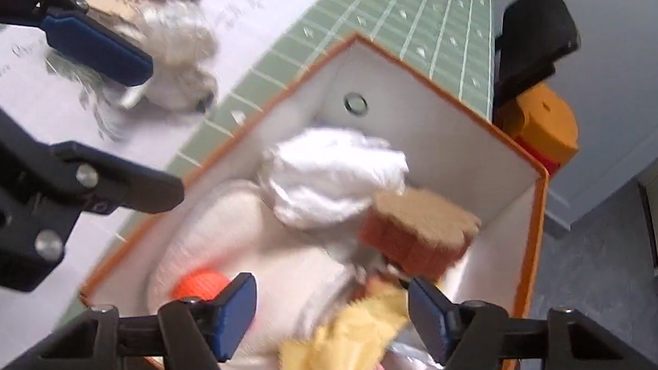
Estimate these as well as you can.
Operator: From which side should air be blown at the orange knitted ball to move it toward the photo's middle, left or right?
Robot: left
Operator: Nudging the pale fluffy toy so it sits further from the image's vertical centre line means moving it which way, right or left?
Robot: left
Operator: Which direction of camera yaw, right or left, would bring the orange knitted ball closer to the middle of the image?
Robot: left
